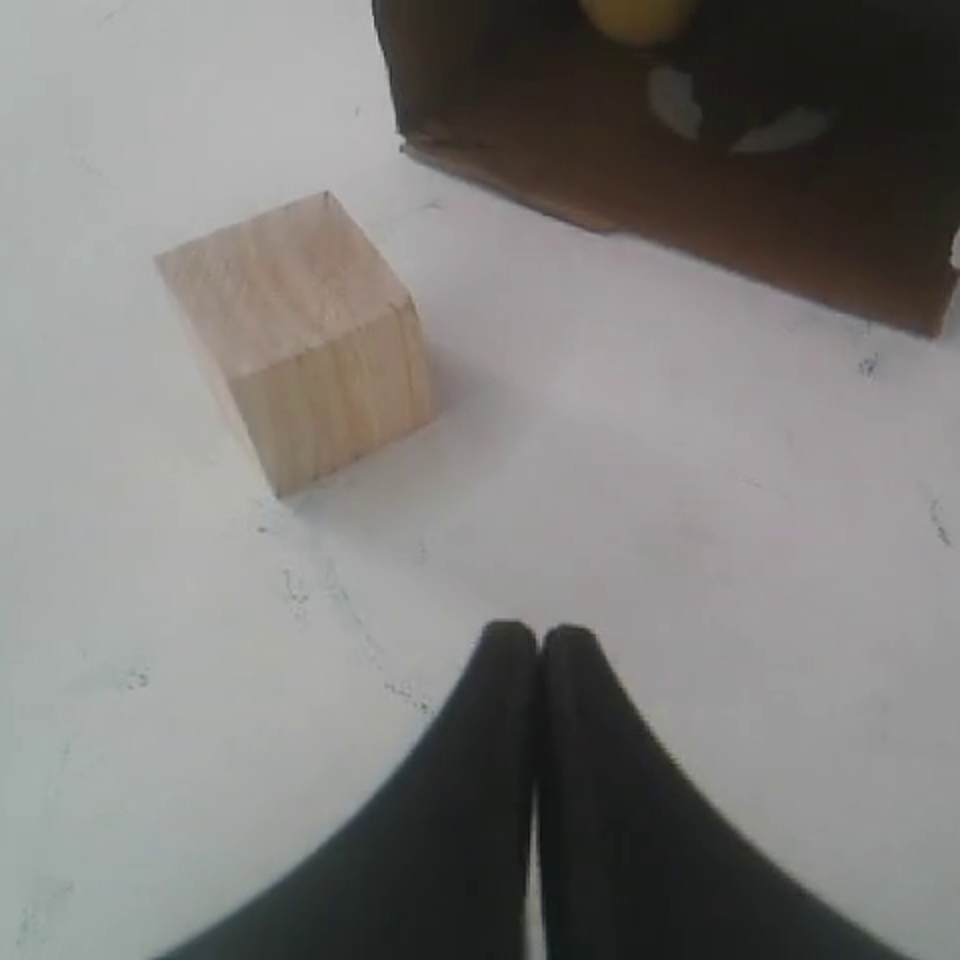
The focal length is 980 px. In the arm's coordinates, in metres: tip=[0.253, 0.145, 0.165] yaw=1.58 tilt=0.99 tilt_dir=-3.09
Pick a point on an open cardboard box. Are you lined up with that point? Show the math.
Open cardboard box: pixel (815, 231)
Spot straight below the gripper: (567, 940)
Offset right in the picture ~ 0.104 m
Offset up in the picture ~ 0.257 m
Picture right, in the arm's axes = (cos(yaw), sin(yaw)) = (cos(1.58), sin(1.58)) = (-0.009, 1.000)
Picture up, in the arm's axes = (-sin(yaw), cos(yaw)) = (-1.000, -0.009)
Move = offset right * picture right + offset up * picture up = 0.104 * (-0.009, 1.000) + 0.257 * (-1.000, -0.009) = (-0.258, 0.102) m
Target = tip + move = (0.253, 0.145) + (-0.258, 0.102) = (-0.005, 0.247) m
Length of the move = sqrt((-0.258)**2 + 0.102**2) = 0.277 m
Lined up (within 0.02 m)? 0.277 >= 0.02, so no
